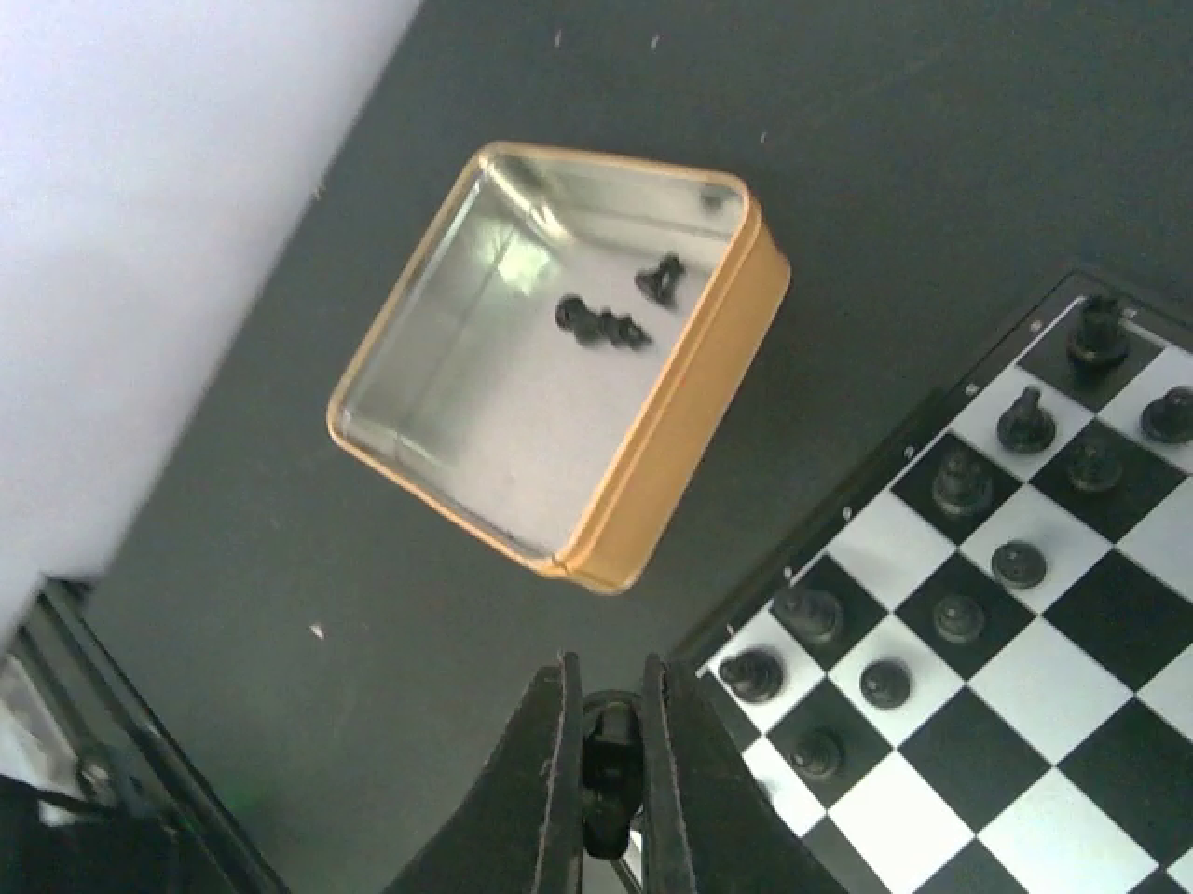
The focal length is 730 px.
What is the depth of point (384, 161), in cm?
55.3
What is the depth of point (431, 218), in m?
0.498
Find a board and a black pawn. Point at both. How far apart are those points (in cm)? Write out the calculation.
Board: at (1033, 762), depth ≈ 21.8 cm
Black pawn: at (752, 675), depth ≈ 26.2 cm
Gap across the image ≈ 7.7 cm
Depth gap = 26.2 - 21.8 = 4.4 cm
Total distance = sqrt(gap across the image^2 + depth gap^2) = sqrt(7.7^2 + 4.4^2) = 8.9 cm
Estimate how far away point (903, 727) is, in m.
0.239
